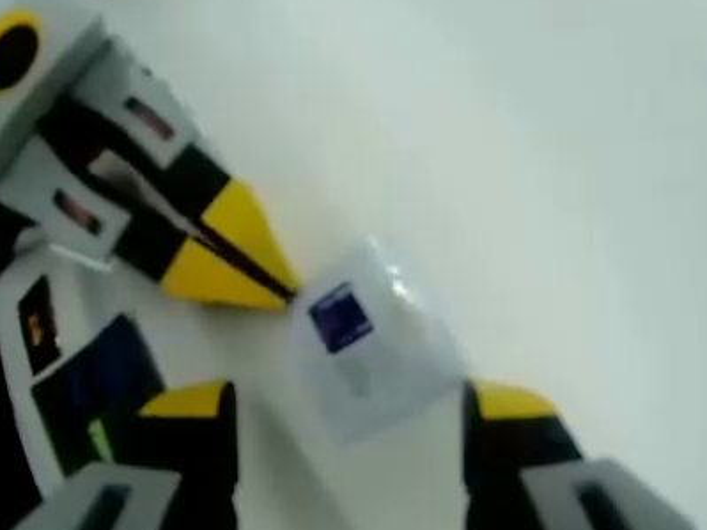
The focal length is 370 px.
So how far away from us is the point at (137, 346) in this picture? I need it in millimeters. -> 172 millimeters
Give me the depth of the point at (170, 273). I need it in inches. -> 5.0 inches
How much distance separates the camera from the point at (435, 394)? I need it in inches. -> 5.4 inches
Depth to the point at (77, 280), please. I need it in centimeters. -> 19.6 centimeters
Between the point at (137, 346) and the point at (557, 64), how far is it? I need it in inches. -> 10.0 inches
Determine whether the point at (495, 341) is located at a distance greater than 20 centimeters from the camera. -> no
